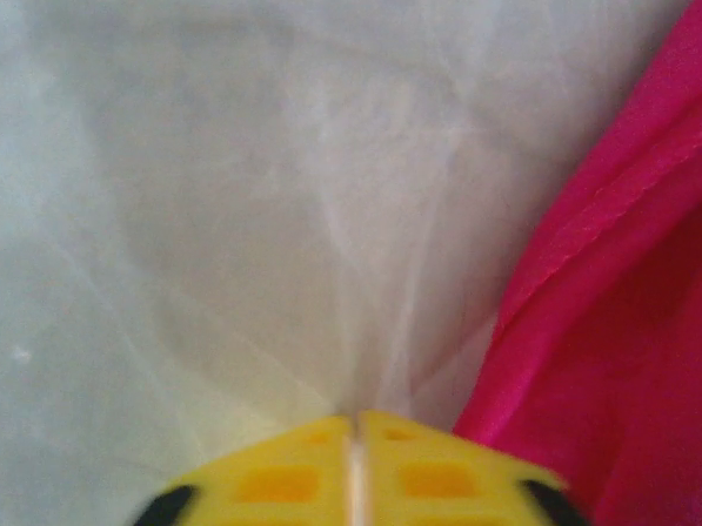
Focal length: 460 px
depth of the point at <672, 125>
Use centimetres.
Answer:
7.6 centimetres
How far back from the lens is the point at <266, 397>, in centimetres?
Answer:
8.2 centimetres
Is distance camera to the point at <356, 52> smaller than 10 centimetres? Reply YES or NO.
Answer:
YES
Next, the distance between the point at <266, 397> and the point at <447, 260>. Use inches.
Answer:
1.6 inches
